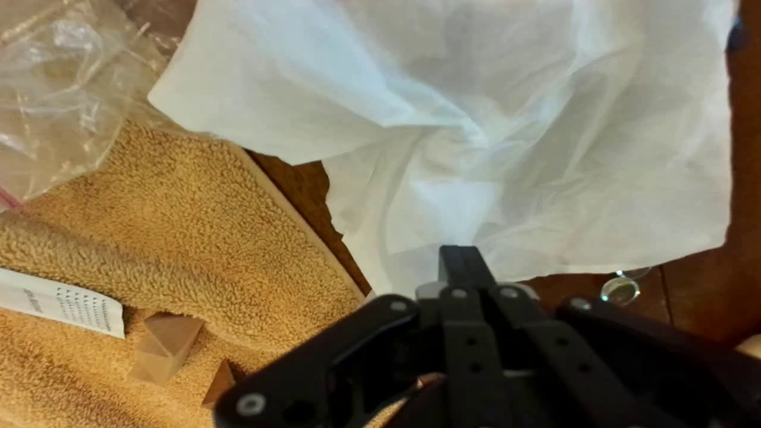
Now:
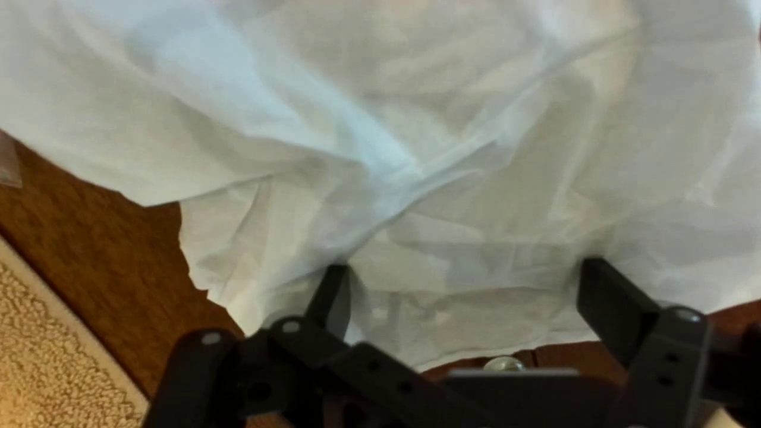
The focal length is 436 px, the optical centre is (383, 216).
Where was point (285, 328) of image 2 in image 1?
on the gripper
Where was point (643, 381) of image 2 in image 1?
on the gripper
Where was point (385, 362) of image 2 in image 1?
on the gripper
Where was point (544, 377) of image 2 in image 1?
on the gripper
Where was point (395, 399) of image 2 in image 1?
on the gripper
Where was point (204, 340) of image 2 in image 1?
on the gripper
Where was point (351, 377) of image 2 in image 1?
on the gripper
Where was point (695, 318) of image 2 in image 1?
on the gripper
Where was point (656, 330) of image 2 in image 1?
on the gripper
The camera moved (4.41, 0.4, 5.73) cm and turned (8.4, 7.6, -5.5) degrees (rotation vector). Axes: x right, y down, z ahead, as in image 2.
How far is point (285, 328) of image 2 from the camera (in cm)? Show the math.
Match in image 1: it moves with the camera, so can't triangulate
Depth by eye: about 11.4 cm
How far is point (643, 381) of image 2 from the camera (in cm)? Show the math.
Match in image 1: it moves with the camera, so can't triangulate
Depth by eye: about 8.4 cm
